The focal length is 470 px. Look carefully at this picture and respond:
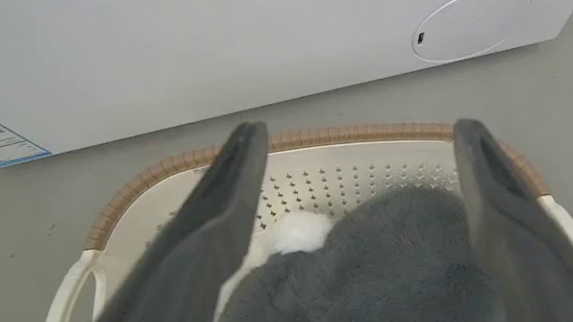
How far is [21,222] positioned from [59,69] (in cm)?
21.5

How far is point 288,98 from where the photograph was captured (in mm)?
488

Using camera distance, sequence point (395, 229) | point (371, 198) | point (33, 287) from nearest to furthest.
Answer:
point (395, 229)
point (371, 198)
point (33, 287)

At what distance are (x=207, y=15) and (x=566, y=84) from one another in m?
0.381

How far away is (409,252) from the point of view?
0.311m

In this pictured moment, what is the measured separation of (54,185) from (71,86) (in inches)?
6.55

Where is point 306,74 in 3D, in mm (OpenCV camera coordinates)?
(18, -82, 448)

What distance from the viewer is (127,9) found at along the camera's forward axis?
331 millimetres

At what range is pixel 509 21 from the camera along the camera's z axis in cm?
41.3

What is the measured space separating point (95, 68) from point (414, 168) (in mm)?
258

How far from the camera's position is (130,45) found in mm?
367

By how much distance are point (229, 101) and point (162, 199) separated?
14.4 cm

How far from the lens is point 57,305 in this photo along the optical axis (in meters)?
0.304

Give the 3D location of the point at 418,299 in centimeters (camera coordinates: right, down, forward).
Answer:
(8.3, 8.8, 29.9)

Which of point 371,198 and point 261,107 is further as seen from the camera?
point 261,107

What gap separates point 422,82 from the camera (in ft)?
1.630

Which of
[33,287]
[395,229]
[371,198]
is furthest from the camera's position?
[33,287]

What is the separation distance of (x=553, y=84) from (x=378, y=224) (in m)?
0.290

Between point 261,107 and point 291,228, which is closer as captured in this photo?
point 291,228

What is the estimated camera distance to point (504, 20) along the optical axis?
0.412 m

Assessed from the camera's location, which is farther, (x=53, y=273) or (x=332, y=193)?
(x=53, y=273)

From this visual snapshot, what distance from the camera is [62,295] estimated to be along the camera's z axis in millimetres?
309

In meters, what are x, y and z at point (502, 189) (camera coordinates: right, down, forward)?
(0.039, 0.006, 0.082)
